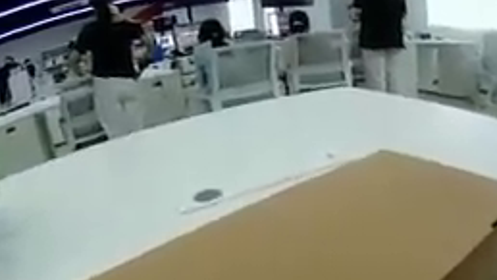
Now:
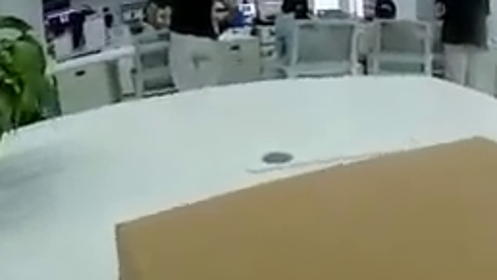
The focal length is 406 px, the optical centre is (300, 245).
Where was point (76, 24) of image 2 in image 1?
[0, 79]
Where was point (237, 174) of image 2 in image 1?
[172, 218]
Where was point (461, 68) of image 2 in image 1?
[380, 71]
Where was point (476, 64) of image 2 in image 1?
[395, 64]
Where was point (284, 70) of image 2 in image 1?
[207, 100]
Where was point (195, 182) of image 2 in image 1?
[136, 230]
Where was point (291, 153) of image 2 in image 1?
[220, 189]
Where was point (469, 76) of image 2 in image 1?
[389, 77]
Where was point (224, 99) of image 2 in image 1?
[152, 142]
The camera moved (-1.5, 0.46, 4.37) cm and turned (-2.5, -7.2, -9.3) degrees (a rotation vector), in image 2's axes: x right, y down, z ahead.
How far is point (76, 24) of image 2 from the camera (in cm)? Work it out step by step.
Same point in image 1: (0, 79)
Lens distortion: too large to triangulate
Depth ≈ 430.9 cm
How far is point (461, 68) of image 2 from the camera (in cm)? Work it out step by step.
Same point in image 1: (380, 71)
Lens distortion: too large to triangulate
Depth ≈ 306.6 cm
